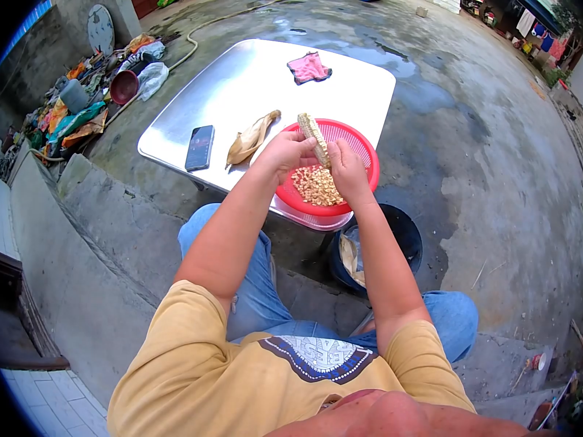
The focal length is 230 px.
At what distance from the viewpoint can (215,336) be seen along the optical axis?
23.9 centimetres

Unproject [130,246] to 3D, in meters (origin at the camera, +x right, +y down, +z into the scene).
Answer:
(-0.725, 0.130, 0.812)

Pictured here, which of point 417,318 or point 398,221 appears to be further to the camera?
point 398,221

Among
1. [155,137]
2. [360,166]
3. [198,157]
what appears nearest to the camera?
[360,166]

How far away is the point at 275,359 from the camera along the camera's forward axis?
241 mm

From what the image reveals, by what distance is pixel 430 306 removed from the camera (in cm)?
35.3

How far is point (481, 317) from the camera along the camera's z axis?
802 millimetres

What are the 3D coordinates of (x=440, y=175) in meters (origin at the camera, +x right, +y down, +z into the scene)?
(0.908, -0.264, 1.135)

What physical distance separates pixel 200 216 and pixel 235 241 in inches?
4.30

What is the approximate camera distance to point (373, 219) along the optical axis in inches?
14.28

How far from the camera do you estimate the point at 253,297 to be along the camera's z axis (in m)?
0.41

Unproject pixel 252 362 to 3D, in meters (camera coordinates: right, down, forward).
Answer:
(-0.049, 0.173, 0.227)

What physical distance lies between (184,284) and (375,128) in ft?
2.11

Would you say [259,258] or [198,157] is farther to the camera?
[198,157]

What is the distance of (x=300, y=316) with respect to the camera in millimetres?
723

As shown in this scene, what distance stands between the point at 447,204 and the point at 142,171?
1.87 metres

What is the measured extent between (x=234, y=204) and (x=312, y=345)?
9.62 inches

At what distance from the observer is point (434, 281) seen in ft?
3.08

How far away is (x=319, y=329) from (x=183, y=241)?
334 mm

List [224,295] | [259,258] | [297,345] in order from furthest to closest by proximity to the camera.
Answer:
[259,258] → [224,295] → [297,345]

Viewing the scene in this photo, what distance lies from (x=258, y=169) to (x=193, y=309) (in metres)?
0.22

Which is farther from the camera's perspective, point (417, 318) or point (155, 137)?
point (155, 137)

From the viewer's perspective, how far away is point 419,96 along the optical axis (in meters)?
1.40
